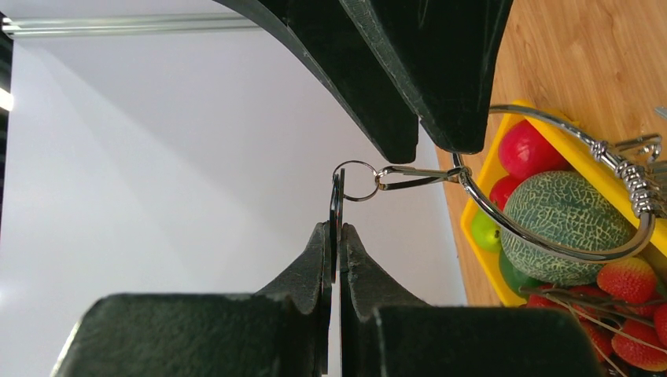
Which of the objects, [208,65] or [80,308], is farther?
[208,65]

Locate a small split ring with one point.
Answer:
(355, 181)

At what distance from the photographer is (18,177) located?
708 millimetres

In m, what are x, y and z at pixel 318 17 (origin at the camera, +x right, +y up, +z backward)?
(-0.008, 0.063, -0.123)

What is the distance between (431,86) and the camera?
0.309 feet

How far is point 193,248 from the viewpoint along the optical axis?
28.06 inches

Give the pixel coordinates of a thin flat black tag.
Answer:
(337, 200)

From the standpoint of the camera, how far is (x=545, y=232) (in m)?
0.320

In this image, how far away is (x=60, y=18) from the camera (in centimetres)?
77.4

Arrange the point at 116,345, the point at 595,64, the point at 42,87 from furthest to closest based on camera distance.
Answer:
the point at 42,87, the point at 595,64, the point at 116,345

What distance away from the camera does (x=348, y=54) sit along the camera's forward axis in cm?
12.6

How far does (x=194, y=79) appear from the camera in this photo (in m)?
0.796

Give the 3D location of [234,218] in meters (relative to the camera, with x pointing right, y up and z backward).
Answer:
(-0.227, -0.059, -0.735)

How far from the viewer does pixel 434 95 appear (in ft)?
0.310

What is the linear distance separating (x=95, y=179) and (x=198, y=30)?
1.385 ft

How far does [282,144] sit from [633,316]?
0.662 m

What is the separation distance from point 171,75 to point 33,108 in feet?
0.990

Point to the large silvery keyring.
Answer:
[579,254]

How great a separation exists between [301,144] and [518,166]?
492mm

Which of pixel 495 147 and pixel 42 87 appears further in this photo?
pixel 42 87
